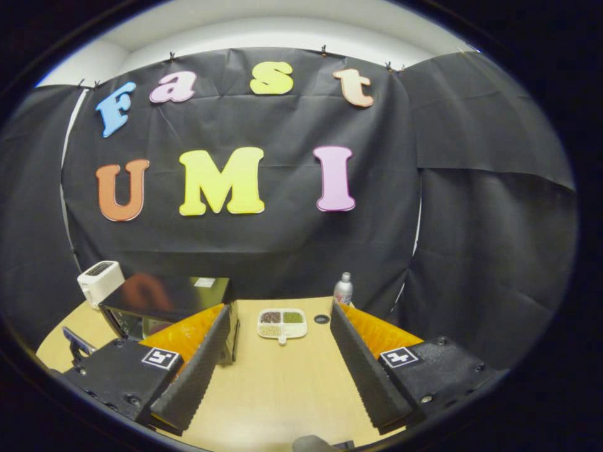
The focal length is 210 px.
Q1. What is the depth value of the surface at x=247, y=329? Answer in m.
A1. approx. 0.528 m

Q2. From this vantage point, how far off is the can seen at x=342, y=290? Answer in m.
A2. approx. 0.568 m

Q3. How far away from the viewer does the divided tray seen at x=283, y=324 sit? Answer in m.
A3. approx. 0.547 m

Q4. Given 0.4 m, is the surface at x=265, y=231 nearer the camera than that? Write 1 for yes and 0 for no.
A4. 0

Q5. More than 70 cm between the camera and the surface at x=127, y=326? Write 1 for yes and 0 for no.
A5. 0

